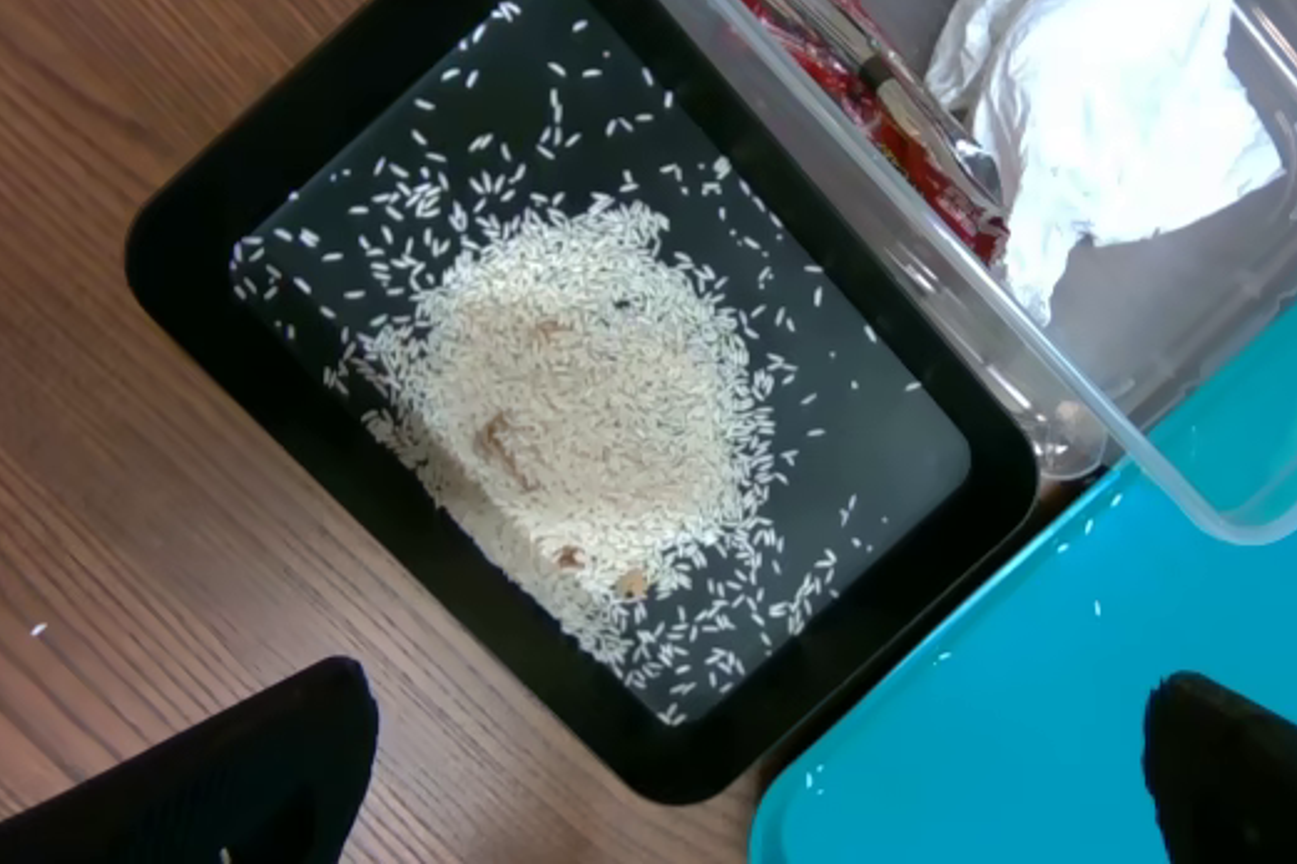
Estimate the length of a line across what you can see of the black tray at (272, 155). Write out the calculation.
Actual size ~ 28.2 cm
Edge pixels: (314, 57), (862, 671)
Size in the image = sqrt((862 - 314)**2 + (671 - 57)**2) = 823 px
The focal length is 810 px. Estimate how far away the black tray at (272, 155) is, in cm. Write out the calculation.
Distance from the camera = focal length * actual size / size in the image = 810 * 28.2 / 823 = 27.8 cm
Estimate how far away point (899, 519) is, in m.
0.322
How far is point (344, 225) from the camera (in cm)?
29.2
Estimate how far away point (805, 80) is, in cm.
23.4
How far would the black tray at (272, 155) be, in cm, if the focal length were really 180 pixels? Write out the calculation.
Distance from the camera = focal length * actual size / size in the image = 180 * 28.2 / 823 = 6.2 cm
